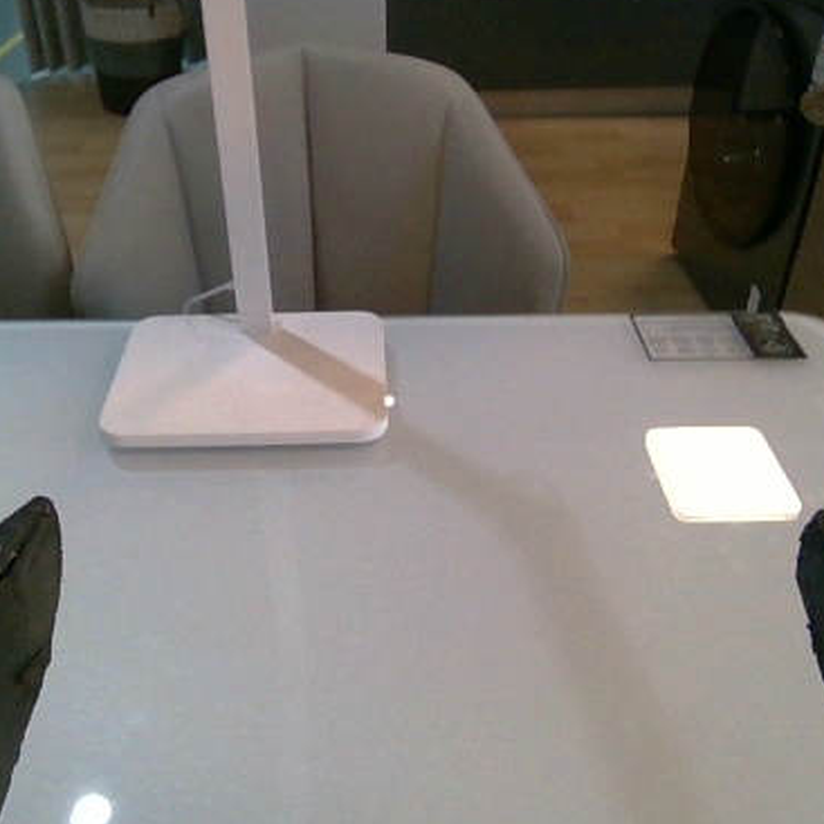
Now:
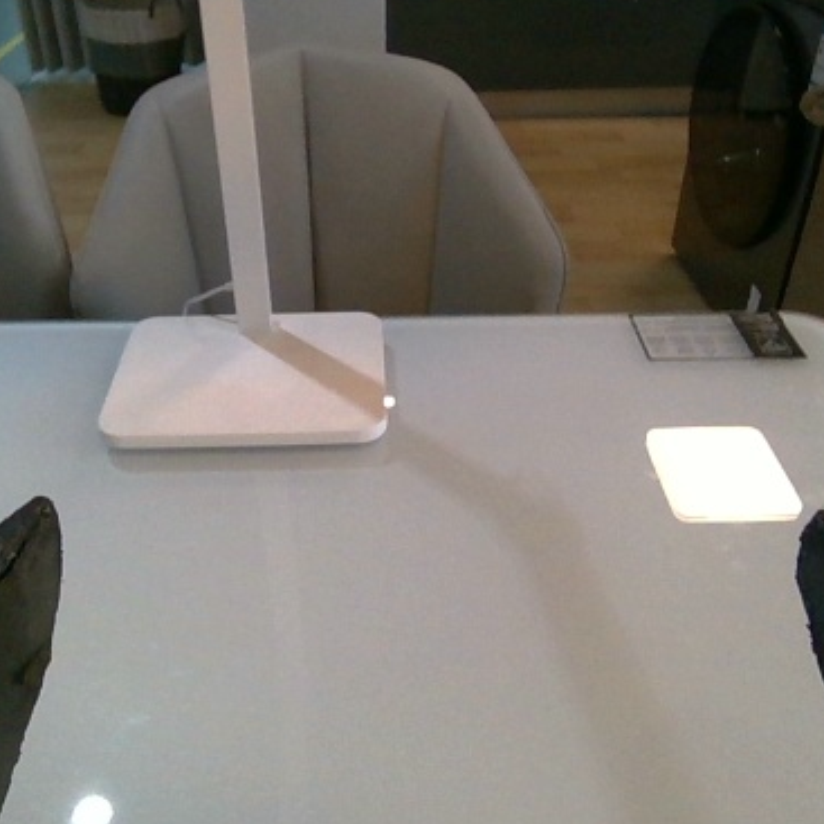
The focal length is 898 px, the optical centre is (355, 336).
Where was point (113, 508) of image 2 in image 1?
[113, 507]
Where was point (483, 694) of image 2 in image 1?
[484, 694]
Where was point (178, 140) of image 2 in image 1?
[179, 139]
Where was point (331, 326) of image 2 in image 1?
[332, 326]
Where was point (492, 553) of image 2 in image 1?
[493, 553]
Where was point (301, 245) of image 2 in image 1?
[302, 245]
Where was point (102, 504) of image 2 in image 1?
[102, 503]
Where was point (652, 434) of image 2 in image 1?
[652, 434]
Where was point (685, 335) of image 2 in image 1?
[686, 335]
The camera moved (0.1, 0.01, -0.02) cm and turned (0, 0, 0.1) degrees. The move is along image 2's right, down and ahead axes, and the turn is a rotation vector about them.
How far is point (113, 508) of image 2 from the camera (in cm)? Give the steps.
Match in image 1: (113, 507)
Lens distortion: small
Corrected for the turn = (113, 507) rotated by (0, 0, -0.1) degrees = (113, 507)
Parallax in y = 507 - 508 = -1 px, too small to triangulate
Depth by eye: about 65.0 cm
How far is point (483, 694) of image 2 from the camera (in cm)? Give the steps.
Match in image 1: (484, 694)
Lens distortion: small
Corrected for the turn = (484, 694) rotated by (0, 0, -0.1) degrees = (485, 694)
Parallax in x = 485 - 483 = 2 px, too small to triangulate
Depth by eye: about 51.2 cm
